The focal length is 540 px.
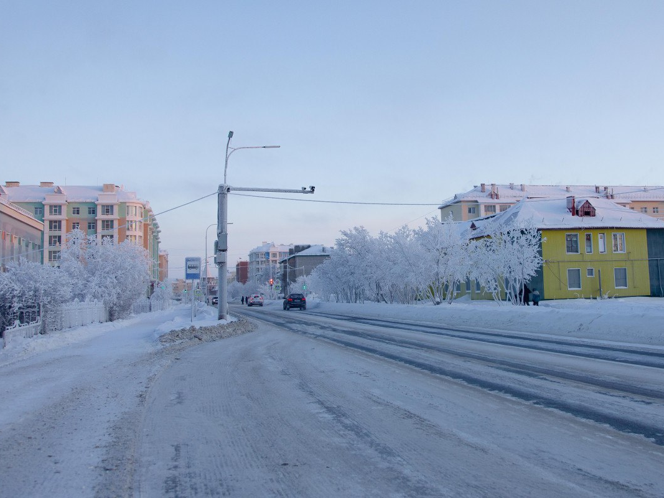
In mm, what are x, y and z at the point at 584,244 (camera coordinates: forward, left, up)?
(46306, -21653, 396)

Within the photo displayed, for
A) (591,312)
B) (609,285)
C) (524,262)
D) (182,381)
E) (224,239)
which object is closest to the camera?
(182,381)

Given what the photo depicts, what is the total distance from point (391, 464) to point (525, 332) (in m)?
17.2

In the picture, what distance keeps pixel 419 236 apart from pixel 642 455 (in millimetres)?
38771

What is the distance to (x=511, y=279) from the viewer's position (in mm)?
37812

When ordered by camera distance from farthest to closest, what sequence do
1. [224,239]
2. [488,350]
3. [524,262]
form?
[524,262], [224,239], [488,350]

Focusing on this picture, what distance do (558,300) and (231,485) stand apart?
45.0 meters

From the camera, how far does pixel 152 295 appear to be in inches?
2669

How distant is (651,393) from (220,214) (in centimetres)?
2193

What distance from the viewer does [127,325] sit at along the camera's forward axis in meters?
30.3

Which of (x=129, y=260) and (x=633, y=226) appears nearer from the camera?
(x=129, y=260)

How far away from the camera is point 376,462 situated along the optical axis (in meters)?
4.95

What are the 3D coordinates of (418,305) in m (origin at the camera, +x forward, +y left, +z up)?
(40.05, -6.41, -4.22)

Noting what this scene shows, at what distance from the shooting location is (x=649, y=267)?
1868 inches

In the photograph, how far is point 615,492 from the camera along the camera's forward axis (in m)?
4.14

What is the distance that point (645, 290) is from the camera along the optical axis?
46888 millimetres

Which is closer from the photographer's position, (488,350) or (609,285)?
(488,350)

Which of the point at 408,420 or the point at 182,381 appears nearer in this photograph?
the point at 408,420

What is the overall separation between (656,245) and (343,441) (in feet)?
169

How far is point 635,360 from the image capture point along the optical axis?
458 inches

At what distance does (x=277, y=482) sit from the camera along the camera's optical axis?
14.9 ft

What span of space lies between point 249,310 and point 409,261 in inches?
946

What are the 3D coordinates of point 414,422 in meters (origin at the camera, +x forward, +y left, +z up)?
(6.42, -0.98, -2.06)
